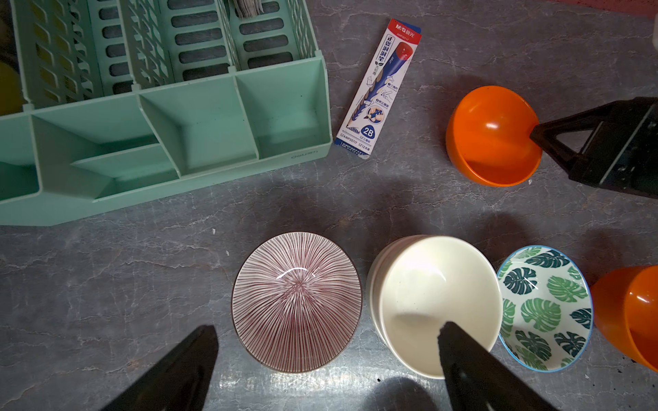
required jaw opening for the purple-lined bowl at column 297, row 302	114 millimetres.
